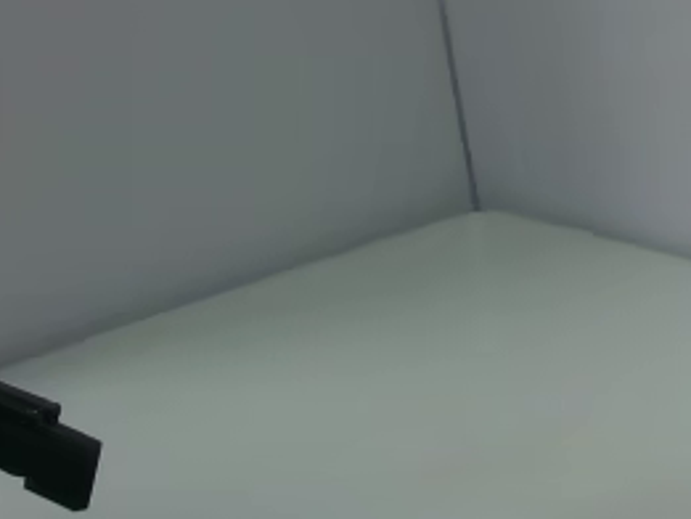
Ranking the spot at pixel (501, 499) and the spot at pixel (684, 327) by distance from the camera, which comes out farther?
The spot at pixel (684, 327)

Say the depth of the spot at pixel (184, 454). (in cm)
Around 69.1 cm

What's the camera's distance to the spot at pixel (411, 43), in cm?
Around 94.4 cm

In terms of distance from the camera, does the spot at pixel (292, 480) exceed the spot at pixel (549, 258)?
No

